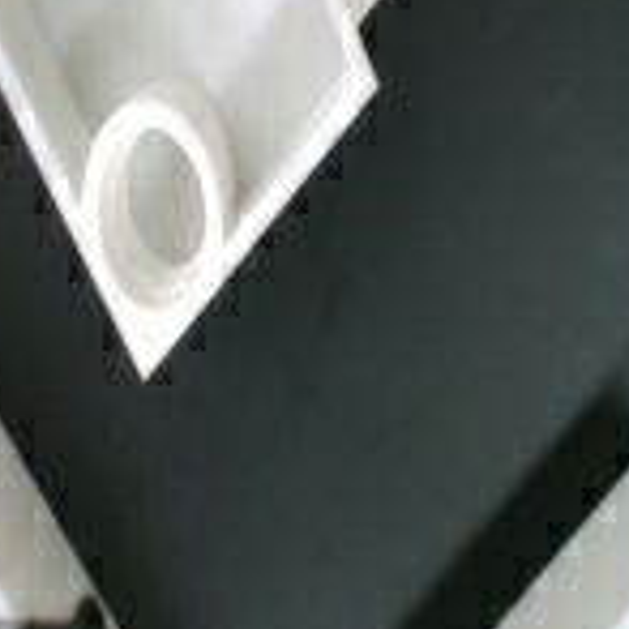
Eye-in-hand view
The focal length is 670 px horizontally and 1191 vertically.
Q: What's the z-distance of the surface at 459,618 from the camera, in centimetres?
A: Approx. 21 centimeters.
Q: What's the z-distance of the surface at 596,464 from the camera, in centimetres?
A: Approx. 20 centimeters.
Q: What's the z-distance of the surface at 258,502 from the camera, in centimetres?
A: Approx. 21 centimeters.
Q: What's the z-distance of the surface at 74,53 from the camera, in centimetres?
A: Approx. 18 centimeters.
